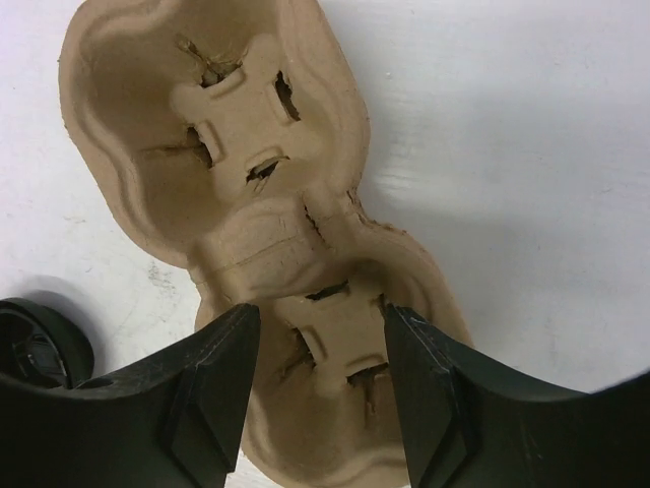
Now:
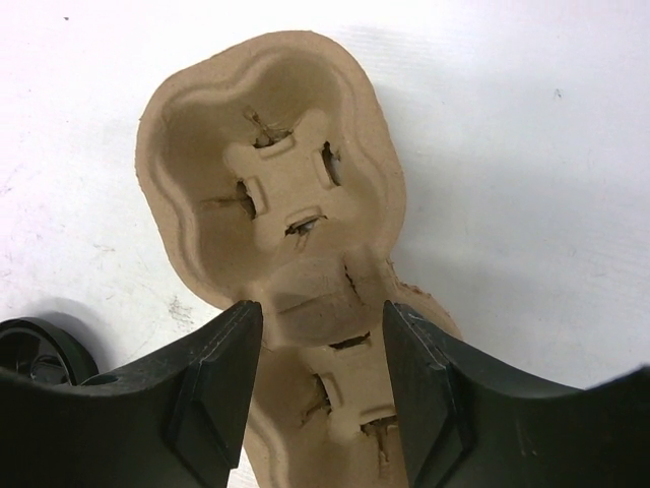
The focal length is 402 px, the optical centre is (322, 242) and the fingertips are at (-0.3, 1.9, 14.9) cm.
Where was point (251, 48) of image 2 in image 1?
out of view
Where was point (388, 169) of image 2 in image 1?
[338, 87]
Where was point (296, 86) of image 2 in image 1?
[232, 7]
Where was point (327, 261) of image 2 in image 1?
[282, 202]
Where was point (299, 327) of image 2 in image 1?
[259, 277]
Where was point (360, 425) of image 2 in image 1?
[346, 377]
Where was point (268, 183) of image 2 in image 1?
[222, 126]
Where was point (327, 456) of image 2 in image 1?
[313, 412]
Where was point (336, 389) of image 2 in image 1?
[318, 343]
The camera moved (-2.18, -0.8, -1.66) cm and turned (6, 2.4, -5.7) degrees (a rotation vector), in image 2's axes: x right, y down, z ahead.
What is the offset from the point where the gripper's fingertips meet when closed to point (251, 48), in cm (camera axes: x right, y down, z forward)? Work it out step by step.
Match in image 1: out of view, so can't triangulate
Depth by eye ~ 15.5 cm
Right of the camera = (x - centre x) * depth / focal length = (251 - 322) * 15.5 / 402 = -2.7 cm
Down from the camera = (y - centre y) * depth / focal length = (48 - 242) * 15.5 / 402 = -7.5 cm
Offset = (right, down, depth) - fingertips = (-2.7, -7.5, 15.5) - (-0.3, 1.9, 14.9) = (-2.4, -9.4, 0.6) cm
Would closing now pinch that exact spot? no
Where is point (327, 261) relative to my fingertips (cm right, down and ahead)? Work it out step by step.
Match in image 1: (282, 202)
Lens distortion: small
With the camera's turn undone = (282, 202) rotated by (-6, -2.4, 5.7) degrees = (267, 239)
Disparity in x = 267 - 327 = -60 px
Pixels from centre = 267 - 322 = -55 px
Depth = (focal length * move right - pixels from centre * move ahead) / disparity = (402 * (-2.18) - (-55) * (-1.66)) / (-60) = (-876.36 - 91.3) / (-60) = -967.66 / (-60) = 16.1 cm
Right of the camera = (x - centre x) * depth / focal length = (327 - 322) * 16.1 / 402 = 0.2 cm
Down from the camera = (y - centre y) * depth / focal length = (261 - 242) * 16.1 / 402 = 0.8 cm
Offset = (right, down, depth) - fingertips = (0.2, 0.8, 16.1) - (-0.3, 1.9, 14.9) = (0.5, -1.1, 1.2) cm
Would closing now pinch that exact spot? no
